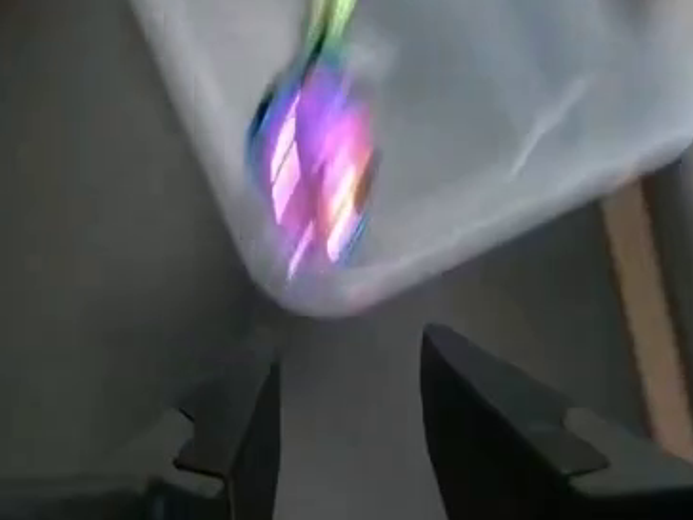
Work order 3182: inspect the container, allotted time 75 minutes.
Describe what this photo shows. A shiny, rainbow-colored utensil that looks like a spoon rests in the rounded corner of a pale, cloudy container. Two dark gripper fingers reach in from the bottom over a dark gray surface, and a brown strip shows at the right. The picture is somewhat blurry.
How far from the camera would you say the spot at pixel (676, 300) is? (in cm) Answer in JSON. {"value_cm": 26.8}
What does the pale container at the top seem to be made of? Cloudy, translucent plastic
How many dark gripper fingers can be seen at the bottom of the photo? There are two gripper fingers.
How far away does the spot at pixel (311, 484) sit from the point where this was shot? (in cm) Answer in JSON. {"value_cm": 23.3}
Check whether the distance from the camera to the purple iridescent spoon at pixel (315, 160) is below 37 centimeters. Answer in JSON. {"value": true}
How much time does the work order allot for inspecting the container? The work order allots 75 minutes.
